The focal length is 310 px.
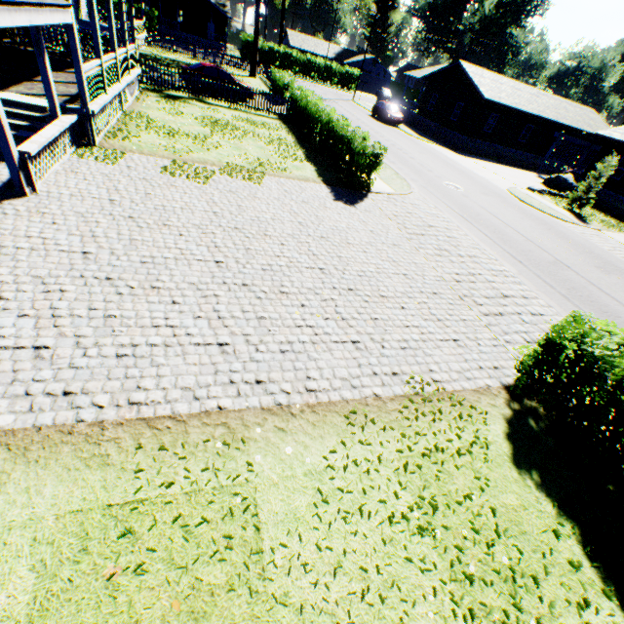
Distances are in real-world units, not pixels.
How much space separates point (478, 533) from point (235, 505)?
3.06m

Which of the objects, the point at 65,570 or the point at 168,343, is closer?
the point at 65,570

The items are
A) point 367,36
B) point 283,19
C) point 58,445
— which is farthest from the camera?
point 367,36

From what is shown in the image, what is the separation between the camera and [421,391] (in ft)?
18.3

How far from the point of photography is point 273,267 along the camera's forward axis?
7.41m

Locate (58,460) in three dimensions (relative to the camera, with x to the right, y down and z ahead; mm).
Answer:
(-2822, 1659, 3480)

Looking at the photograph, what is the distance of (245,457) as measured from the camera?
3986mm

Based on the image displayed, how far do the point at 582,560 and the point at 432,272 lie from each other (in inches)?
268

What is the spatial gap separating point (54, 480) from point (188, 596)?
1868 millimetres

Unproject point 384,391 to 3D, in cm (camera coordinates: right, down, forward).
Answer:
(125, 137, 536)

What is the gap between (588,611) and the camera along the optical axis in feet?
11.9

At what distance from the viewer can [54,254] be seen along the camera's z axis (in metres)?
5.94

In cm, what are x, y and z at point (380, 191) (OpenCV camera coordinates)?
(305, -534, 1384)

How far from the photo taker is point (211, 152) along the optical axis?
41.3 ft

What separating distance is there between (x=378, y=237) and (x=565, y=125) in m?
37.4

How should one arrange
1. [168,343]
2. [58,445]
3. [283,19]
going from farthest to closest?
[283,19] > [168,343] > [58,445]

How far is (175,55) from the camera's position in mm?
33875

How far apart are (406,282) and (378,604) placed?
6721mm

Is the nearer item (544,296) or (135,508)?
(135,508)

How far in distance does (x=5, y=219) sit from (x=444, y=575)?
9.58 meters

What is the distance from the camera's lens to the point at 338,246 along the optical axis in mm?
9070

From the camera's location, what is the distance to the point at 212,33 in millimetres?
51281

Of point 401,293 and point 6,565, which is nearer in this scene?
point 6,565
